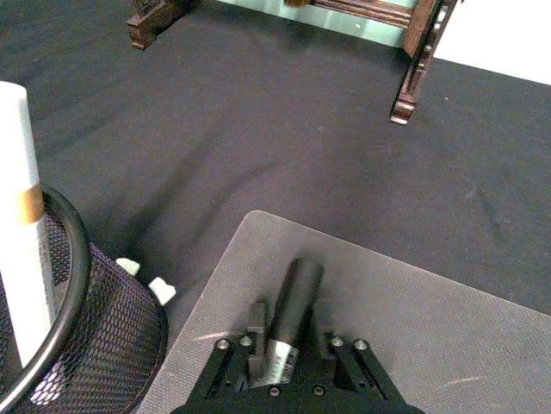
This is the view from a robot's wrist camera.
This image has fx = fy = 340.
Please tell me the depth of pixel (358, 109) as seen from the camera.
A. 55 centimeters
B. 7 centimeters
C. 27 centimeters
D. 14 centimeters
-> C.
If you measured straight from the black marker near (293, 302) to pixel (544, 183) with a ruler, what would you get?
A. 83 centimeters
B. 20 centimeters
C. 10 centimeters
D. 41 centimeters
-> B.
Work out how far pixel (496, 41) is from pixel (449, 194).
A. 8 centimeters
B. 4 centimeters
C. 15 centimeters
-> C.
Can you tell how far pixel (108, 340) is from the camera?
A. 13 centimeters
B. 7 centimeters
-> A.
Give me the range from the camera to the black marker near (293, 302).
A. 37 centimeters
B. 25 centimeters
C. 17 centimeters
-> C.
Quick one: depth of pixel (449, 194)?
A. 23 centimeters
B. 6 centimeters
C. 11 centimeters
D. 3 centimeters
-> A.
